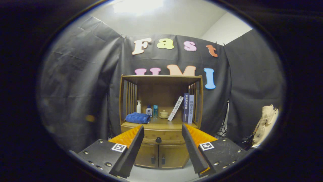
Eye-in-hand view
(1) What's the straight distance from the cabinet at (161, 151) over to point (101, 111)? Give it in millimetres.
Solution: 779 millimetres
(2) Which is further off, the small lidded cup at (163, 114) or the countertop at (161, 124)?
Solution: the small lidded cup
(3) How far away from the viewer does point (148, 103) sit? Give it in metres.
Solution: 0.840 metres
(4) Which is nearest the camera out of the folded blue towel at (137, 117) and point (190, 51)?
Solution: the folded blue towel at (137, 117)
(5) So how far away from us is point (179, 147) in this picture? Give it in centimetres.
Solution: 44.6 centimetres
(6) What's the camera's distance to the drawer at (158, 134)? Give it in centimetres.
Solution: 46.4 centimetres
